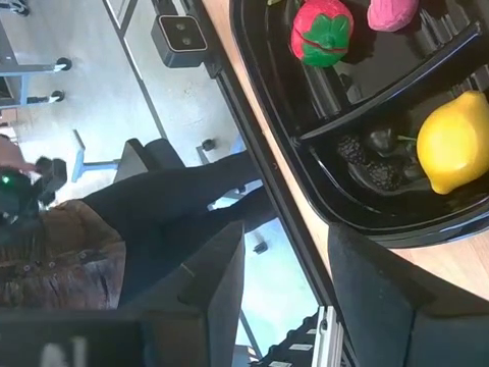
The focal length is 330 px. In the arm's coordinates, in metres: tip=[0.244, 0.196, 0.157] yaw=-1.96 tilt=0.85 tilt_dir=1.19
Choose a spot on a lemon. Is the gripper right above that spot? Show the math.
Lemon: at (460, 133)
Where the gripper would land: (447, 165)
Error right in the image: about 0.003 m
Error up in the image: about 0.019 m
Image right, in the arm's axes = (cos(yaw), sin(yaw)) = (cos(-1.96), sin(-1.96)) = (-0.379, -0.925)
Image up, in the arm's axes = (-sin(yaw), cos(yaw)) = (0.925, -0.379)
Move = error right * image right + error up * image up = 0.003 * (-0.379, -0.925) + 0.019 * (0.925, -0.379) = (0.016, -0.010) m
New position = tip + move = (0.244, 0.196) + (0.016, -0.010) = (0.260, 0.186) m
Length of the move = sqrt(0.016^2 + (-0.010)^2) = 0.019 m
Lined up (within 0.02 m)? 0.019 < 0.02, so yes
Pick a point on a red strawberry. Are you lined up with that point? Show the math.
Red strawberry: at (322, 27)
Where the gripper would land: (447, 165)
Error right in the image: about -0.092 m
Error up in the image: about 0.076 m
Image right, in the arm's axes = (cos(yaw), sin(yaw)) = (cos(-1.96), sin(-1.96)) = (-0.379, -0.925)
Image up, in the arm's axes = (-sin(yaw), cos(yaw)) = (0.925, -0.379)
Move = error right * image right + error up * image up = -0.092 * (-0.379, -0.925) + 0.076 * (0.925, -0.379) = (0.105, 0.056) m
New position = tip + move = (0.244, 0.196) + (0.105, 0.056) = (0.349, 0.252) m
Length of the move = sqrt(0.105^2 + 0.056^2) = 0.119 m
Lined up (within 0.02 m)? 0.119 >= 0.02, so no
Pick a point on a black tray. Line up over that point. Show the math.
Black tray: at (463, 59)
Where the gripper would land: (447, 165)
Error right in the image: about -0.007 m (as if seen from straight overhead; perspective puts the point's pixel right of the landing spot)
Error up in the image: about 0.056 m
Image right, in the arm's axes = (cos(yaw), sin(yaw)) = (cos(-1.96), sin(-1.96)) = (-0.379, -0.925)
Image up, in the arm's axes = (-sin(yaw), cos(yaw)) = (0.925, -0.379)
Move = error right * image right + error up * image up = -0.007 * (-0.379, -0.925) + 0.056 * (0.925, -0.379) = (0.054, -0.015) m
New position = tip + move = (0.244, 0.196) + (0.054, -0.015) = (0.298, 0.181) m
Length of the move = sqrt(0.054^2 + (-0.015)^2) = 0.056 m
Lined up to begin with (within 0.02 m)? 0.056 >= 0.02, so no
